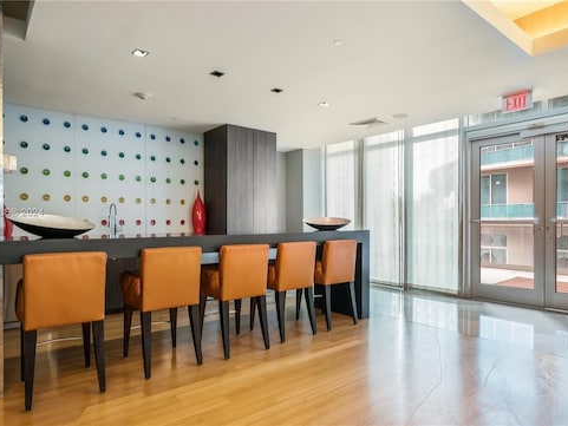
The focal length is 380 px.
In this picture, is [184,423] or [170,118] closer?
[184,423]

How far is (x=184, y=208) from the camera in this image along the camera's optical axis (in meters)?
5.41

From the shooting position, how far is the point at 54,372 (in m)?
2.64

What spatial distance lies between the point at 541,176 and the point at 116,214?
541cm

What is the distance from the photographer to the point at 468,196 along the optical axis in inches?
214

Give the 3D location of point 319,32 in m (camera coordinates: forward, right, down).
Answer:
(2.57, 0.24, -1.23)

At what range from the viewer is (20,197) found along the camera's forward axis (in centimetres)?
413

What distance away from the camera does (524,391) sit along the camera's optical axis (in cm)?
245

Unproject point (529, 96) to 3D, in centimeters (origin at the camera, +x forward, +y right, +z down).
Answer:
(382, 243, -116)

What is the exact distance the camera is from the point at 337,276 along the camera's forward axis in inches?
153

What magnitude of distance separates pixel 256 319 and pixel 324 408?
82.4 inches

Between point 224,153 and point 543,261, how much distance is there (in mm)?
4309

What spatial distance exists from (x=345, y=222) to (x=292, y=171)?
9.66ft

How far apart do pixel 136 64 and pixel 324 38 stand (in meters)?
1.56

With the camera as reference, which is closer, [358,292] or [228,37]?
[228,37]

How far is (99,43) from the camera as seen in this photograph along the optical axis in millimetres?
2661

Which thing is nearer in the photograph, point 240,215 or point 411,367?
point 411,367

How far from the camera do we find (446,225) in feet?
18.5

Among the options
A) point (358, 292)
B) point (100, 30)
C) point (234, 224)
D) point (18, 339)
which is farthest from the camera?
point (234, 224)

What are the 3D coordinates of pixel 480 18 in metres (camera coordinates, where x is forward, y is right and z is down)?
(2.46, 1.26, -1.25)

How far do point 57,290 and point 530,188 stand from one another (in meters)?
5.36

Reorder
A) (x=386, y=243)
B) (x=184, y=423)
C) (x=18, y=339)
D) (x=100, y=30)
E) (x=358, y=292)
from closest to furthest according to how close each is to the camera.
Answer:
(x=184, y=423)
(x=100, y=30)
(x=18, y=339)
(x=358, y=292)
(x=386, y=243)

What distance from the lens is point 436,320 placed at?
13.8 feet
